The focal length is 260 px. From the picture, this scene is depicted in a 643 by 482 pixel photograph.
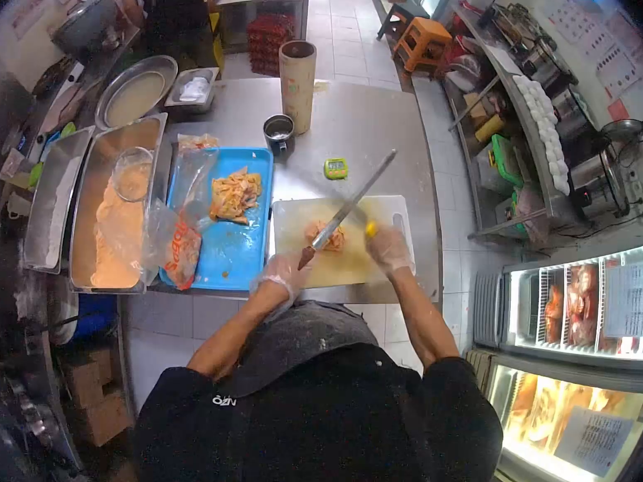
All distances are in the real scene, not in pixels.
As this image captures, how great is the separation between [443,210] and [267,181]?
4.799 ft

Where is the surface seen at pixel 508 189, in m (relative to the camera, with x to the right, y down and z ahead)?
(1.280, -0.359, 1.372)

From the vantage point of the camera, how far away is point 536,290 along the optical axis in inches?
43.70

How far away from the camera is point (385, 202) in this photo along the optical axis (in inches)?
28.92

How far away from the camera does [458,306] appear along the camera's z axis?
1.59m

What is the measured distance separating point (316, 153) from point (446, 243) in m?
1.33

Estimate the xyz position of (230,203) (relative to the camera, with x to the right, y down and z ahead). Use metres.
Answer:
(-0.239, -0.101, 0.639)

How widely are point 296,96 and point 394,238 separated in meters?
0.44

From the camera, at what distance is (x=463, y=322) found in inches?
59.78

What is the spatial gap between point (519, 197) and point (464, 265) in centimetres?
63.8

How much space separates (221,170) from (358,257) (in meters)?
0.46

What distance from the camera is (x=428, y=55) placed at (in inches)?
65.78

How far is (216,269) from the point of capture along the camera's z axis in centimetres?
65.6

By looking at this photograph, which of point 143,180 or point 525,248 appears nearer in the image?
point 143,180

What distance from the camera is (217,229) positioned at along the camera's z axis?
0.67 meters

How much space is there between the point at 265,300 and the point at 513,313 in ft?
5.14

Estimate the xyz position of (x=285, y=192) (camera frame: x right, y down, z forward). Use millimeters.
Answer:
(-106, -144, 733)

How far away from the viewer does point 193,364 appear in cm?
38.2

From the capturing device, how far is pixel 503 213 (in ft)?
4.56
